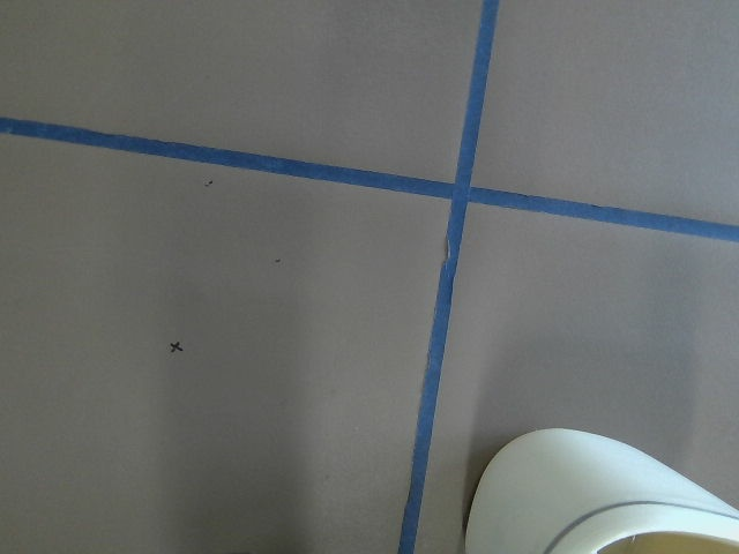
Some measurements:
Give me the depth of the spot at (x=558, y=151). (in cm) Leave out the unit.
34.2
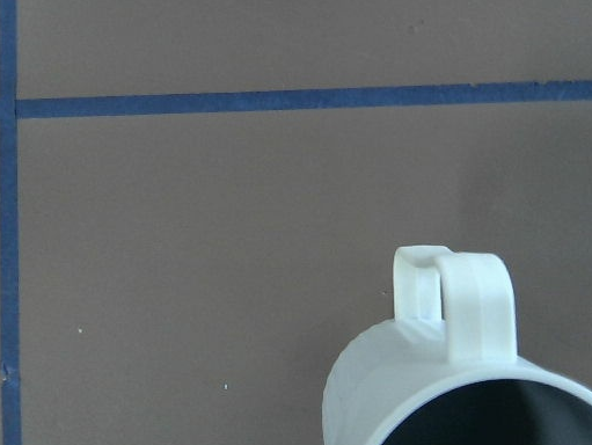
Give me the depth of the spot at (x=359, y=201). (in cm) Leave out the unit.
26.7
